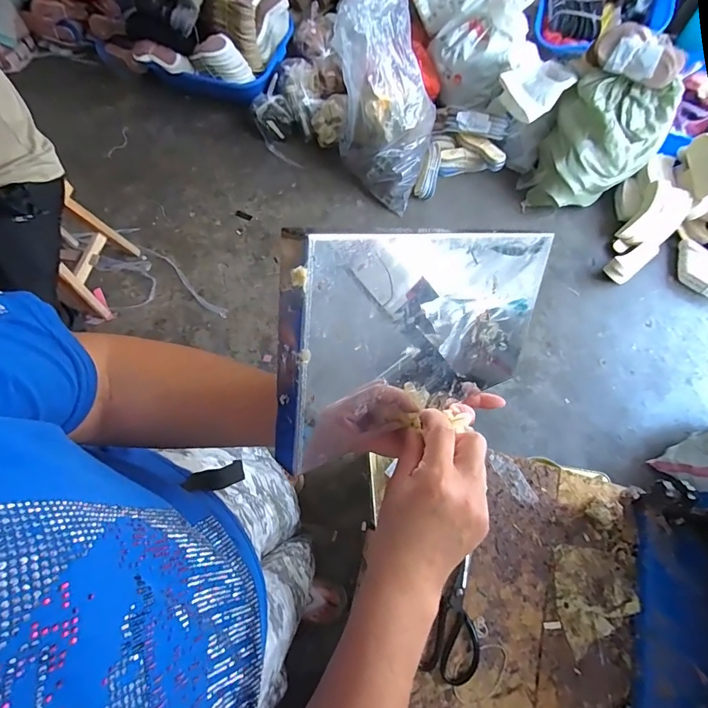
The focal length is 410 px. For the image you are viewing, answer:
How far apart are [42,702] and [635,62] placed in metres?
1.971

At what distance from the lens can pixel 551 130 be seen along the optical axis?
1.650 metres

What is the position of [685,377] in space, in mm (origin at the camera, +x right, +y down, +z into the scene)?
(1200, 86, 1494)

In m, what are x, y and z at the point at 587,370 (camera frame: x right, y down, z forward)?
(0.837, 0.060, 1.483)

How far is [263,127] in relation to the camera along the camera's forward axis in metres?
1.799

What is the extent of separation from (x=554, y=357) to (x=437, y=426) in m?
1.358

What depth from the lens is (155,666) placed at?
20.0 cm

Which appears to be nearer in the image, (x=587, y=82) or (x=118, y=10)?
(x=587, y=82)

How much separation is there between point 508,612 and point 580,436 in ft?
3.121

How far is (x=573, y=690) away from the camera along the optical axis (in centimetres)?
56.6

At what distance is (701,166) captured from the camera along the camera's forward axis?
1591 millimetres

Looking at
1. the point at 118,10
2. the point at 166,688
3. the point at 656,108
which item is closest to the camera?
the point at 166,688

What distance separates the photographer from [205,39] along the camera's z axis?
1697mm

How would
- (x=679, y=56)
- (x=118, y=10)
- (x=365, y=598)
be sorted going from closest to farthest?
1. (x=365, y=598)
2. (x=679, y=56)
3. (x=118, y=10)

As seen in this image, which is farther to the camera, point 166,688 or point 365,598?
point 365,598

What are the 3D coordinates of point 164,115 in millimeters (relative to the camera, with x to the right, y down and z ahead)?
(-881, -1108, 1922)

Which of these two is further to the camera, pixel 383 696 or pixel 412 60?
pixel 412 60

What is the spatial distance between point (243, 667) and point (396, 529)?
148 millimetres

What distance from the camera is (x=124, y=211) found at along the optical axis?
5.466 feet

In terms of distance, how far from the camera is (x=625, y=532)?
620mm

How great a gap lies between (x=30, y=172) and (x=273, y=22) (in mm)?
1338

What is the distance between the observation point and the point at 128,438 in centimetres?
34.0

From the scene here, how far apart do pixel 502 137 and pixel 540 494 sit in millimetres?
1564
